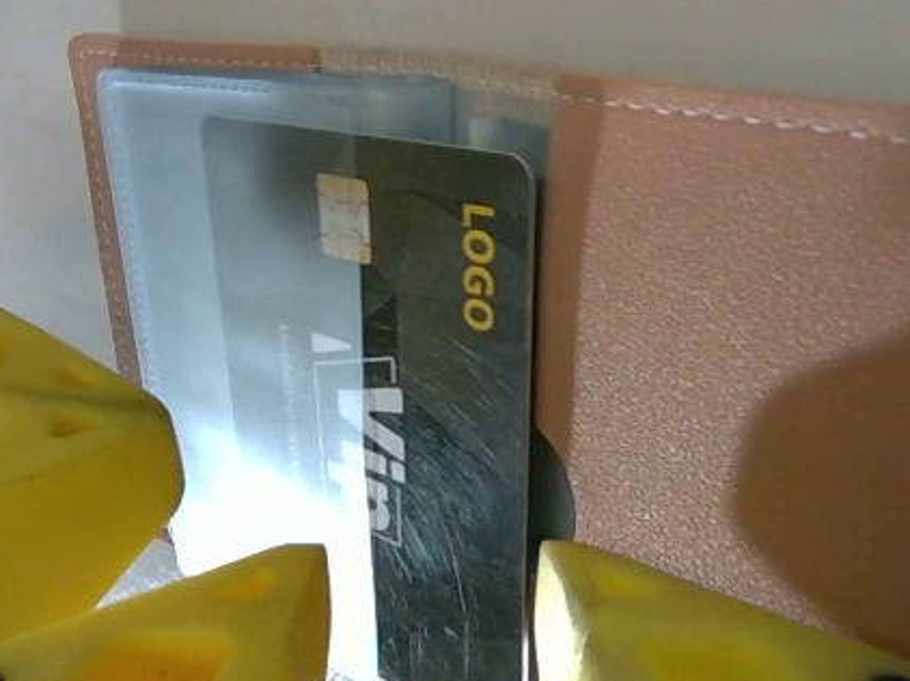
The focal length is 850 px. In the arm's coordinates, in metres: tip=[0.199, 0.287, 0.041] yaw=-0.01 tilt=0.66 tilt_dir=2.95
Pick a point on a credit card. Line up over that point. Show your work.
Credit card: at (371, 259)
Going straight down, the gripper lands at: (537, 494)
Offset right in the picture ≈ -0.025 m
Offset up in the picture ≈ 0.028 m
Picture right, in the arm's axes = (cos(yaw), sin(yaw)) = (cos(-0.01), sin(-0.01)) = (1.000, -0.010)
Picture up, in the arm's axes = (-sin(yaw), cos(yaw)) = (0.010, 1.000)
Move = offset right × picture right + offset up × picture up = -0.025 × (1.000, -0.010) + 0.028 × (0.010, 1.000) = (-0.025, 0.028) m
Goal = tip + move = (0.199, 0.287) + (-0.025, 0.028) = (0.174, 0.315) m
Length of the move = √((-0.025)² + 0.028²) = 0.038 m
Lined up already (within 0.02 m)? 0.038 ≥ 0.02, so no
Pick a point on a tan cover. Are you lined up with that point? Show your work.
Tan cover: at (826, 324)
Going straight down, the gripper lands at: (537, 494)
Offset right in the picture ≈ 0.030 m
Offset up in the picture ≈ 0.031 m
Picture right, in the arm's axes = (cos(yaw), sin(yaw)) = (cos(-0.01), sin(-0.01)) = (1.000, -0.010)
Picture up, in the arm's axes = (-sin(yaw), cos(yaw)) = (0.010, 1.000)
Move = offset right × picture right + offset up × picture up = 0.030 × (1.000, -0.010) + 0.031 × (0.010, 1.000) = (0.030, 0.031) m
Goal = tip + move = (0.199, 0.287) + (0.030, 0.031) = (0.229, 0.318) m
Length of the move = √(0.030² + 0.031²) = 0.043 m
Lined up (within 0.02 m)? 0.043 ≥ 0.02, so no
